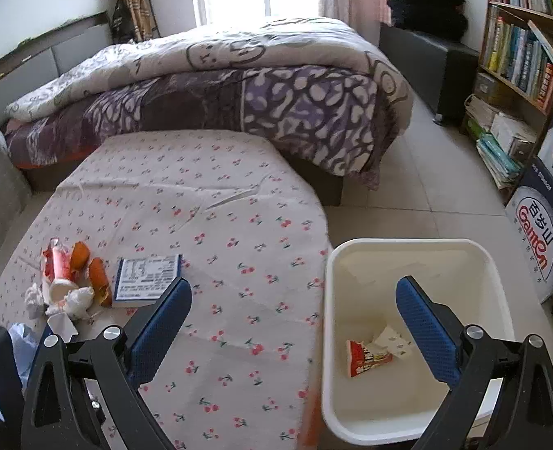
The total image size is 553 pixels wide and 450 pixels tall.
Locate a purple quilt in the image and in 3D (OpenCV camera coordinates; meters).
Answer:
[222, 86], at (-0.116, -0.280, 0.453)

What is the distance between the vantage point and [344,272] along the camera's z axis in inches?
11.82

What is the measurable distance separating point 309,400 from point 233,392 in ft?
0.218

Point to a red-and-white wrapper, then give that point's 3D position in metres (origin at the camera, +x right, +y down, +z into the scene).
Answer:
[369,356], at (0.153, 0.227, 0.368)

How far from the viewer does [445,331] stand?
65mm

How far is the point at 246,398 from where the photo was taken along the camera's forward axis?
182 millimetres

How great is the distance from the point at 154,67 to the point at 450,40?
56.71 inches

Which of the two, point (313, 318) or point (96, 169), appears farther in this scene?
point (96, 169)

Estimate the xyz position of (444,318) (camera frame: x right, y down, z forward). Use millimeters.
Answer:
(58, 34, 70)

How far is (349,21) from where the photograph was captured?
1.583 metres

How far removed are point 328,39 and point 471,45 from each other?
1294mm

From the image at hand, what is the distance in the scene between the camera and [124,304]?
23.6 cm

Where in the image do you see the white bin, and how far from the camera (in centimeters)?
[492, 272], 22.1 centimeters

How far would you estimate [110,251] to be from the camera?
299 mm

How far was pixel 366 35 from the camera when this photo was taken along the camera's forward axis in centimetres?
170.3

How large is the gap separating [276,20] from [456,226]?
4.216ft

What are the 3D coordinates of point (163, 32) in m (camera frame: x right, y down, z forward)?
(-1.250, -1.988, 1.885)

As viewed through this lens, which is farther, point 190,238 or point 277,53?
point 277,53

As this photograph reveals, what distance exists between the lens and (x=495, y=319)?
197 millimetres

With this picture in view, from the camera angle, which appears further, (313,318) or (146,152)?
(146,152)
